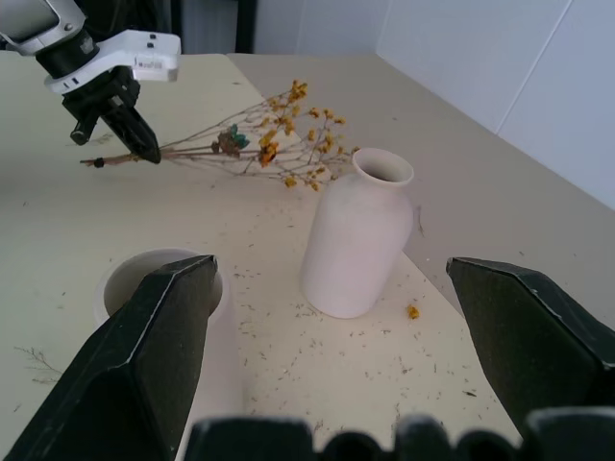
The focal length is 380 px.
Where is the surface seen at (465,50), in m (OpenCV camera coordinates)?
(0.321, -0.358, 0.752)

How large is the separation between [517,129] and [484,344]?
73.8 cm

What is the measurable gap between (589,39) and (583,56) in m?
0.022

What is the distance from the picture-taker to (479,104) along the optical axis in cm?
75.5

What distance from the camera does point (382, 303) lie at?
36.4 cm

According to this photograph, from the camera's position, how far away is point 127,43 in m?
0.318

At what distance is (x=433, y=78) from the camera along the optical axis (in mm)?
837

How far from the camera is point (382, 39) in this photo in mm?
945

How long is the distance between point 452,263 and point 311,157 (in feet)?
1.456

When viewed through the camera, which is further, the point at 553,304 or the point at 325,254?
the point at 325,254

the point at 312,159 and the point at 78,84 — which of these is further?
the point at 312,159

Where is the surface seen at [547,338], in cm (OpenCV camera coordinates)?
(4.3, 1.9, 6.7)

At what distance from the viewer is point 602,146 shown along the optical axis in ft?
1.930

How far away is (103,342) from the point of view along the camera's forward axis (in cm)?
6.2

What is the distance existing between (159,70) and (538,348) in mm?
343

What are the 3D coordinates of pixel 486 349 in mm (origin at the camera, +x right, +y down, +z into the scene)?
(42, 27, 86)

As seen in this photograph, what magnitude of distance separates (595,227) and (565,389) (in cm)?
61.3

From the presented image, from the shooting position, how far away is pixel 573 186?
63.3 centimetres

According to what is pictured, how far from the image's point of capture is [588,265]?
1.548 ft

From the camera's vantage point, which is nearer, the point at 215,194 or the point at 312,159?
the point at 215,194

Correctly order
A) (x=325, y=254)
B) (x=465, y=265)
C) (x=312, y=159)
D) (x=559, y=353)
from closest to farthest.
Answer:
(x=559, y=353)
(x=465, y=265)
(x=325, y=254)
(x=312, y=159)

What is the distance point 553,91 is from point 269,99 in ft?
1.558

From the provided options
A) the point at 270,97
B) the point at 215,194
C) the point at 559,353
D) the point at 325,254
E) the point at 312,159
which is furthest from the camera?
the point at 270,97
